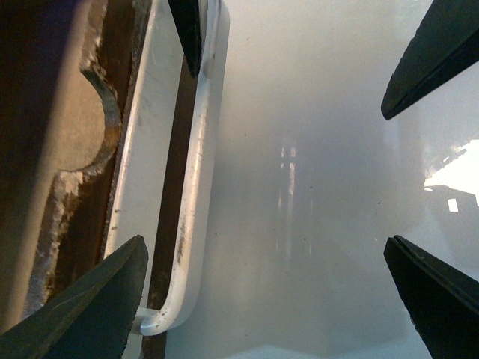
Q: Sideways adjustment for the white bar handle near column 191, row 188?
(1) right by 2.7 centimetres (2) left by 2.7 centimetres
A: (2) left by 2.7 centimetres
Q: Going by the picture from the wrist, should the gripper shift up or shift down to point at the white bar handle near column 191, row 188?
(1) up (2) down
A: (1) up
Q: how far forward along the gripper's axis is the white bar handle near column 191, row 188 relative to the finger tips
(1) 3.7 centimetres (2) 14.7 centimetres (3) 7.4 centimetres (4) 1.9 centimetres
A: (4) 1.9 centimetres
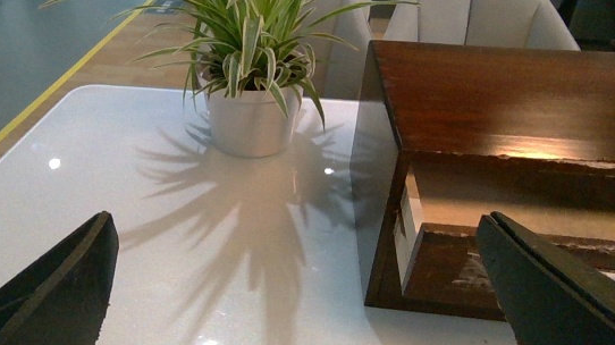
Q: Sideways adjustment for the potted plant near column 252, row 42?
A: Left by 0.7 centimetres
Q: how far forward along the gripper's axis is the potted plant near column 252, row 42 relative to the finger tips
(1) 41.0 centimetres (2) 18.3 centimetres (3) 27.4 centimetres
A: (1) 41.0 centimetres
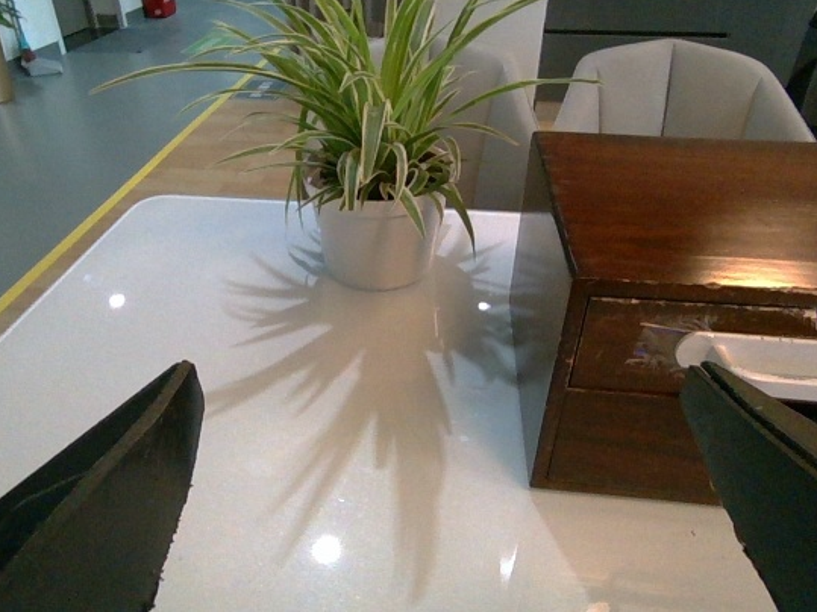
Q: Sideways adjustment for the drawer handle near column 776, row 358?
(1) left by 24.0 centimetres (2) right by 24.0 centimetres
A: (2) right by 24.0 centimetres
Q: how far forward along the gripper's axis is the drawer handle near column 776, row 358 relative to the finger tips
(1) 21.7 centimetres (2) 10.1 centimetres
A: (1) 21.7 centimetres
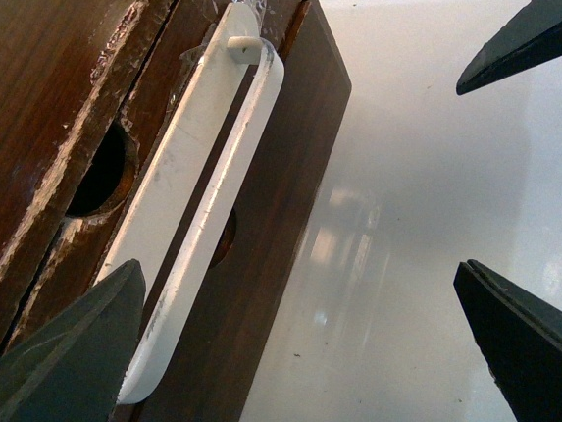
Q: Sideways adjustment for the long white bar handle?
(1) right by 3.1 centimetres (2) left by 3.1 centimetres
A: (2) left by 3.1 centimetres
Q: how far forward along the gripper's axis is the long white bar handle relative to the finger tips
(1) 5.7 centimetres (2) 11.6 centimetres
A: (1) 5.7 centimetres
